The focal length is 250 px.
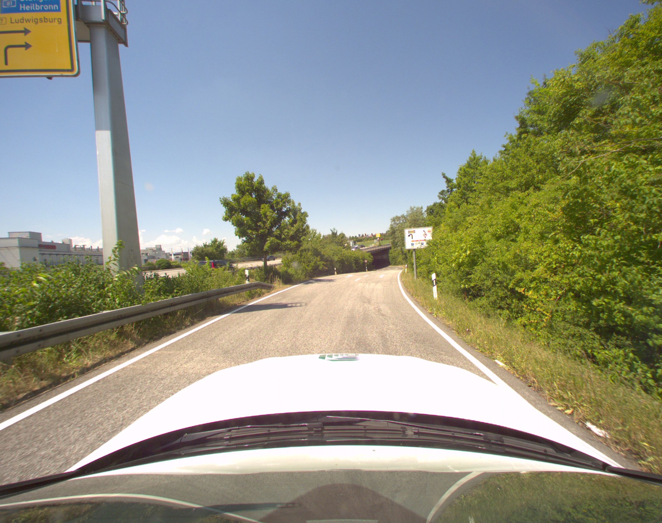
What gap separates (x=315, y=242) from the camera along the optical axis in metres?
34.5

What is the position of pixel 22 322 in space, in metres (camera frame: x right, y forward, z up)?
(-4.57, 3.62, -0.91)

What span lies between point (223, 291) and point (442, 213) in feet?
78.5

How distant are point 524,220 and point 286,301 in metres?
7.69

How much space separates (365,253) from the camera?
5990 cm

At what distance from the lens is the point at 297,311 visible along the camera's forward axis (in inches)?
290

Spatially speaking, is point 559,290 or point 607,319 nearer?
point 607,319

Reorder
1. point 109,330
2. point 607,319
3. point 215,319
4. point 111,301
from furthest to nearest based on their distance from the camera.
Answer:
point 215,319
point 111,301
point 109,330
point 607,319

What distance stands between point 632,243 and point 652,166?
1.10m

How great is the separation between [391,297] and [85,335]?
8824 mm

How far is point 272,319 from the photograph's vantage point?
643cm

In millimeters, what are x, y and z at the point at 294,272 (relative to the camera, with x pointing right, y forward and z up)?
(-3807, 22671, -1095)

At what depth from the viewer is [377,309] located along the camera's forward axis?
7705 millimetres

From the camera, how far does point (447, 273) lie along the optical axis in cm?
1125

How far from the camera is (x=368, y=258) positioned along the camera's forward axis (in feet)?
194

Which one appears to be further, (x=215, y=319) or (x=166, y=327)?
(x=215, y=319)

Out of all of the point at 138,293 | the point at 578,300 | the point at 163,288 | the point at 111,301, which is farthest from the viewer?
the point at 163,288

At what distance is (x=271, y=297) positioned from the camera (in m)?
10.0

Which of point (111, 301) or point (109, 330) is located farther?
point (111, 301)

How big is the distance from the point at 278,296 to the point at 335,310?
3.96m

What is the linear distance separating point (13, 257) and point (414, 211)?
10524 cm

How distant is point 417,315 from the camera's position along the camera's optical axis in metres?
6.84

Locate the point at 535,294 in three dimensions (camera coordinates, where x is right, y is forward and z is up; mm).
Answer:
(4038, 5013, -681)
